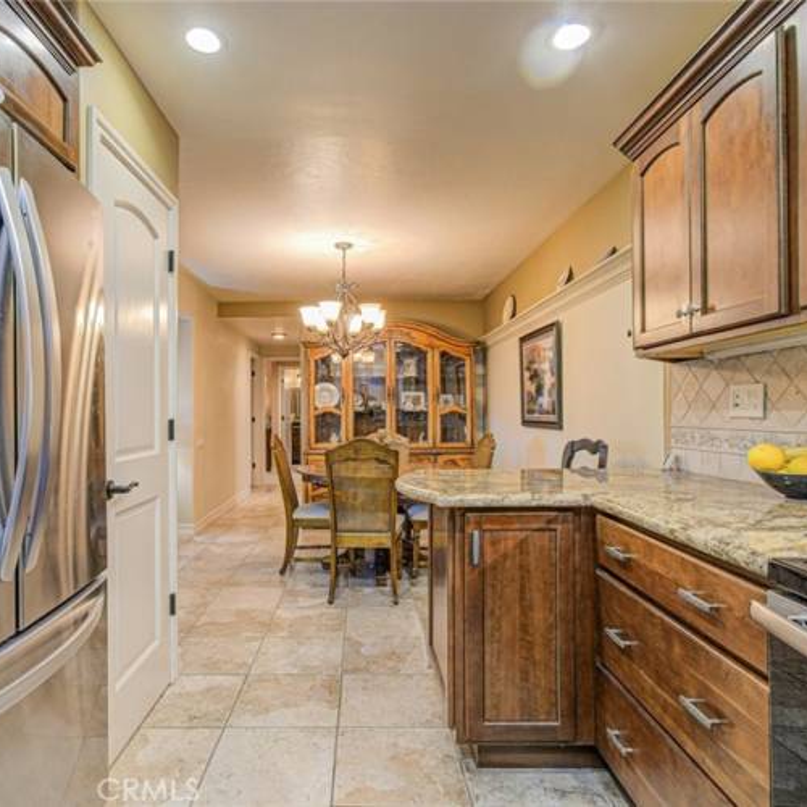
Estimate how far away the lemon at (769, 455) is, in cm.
164.7
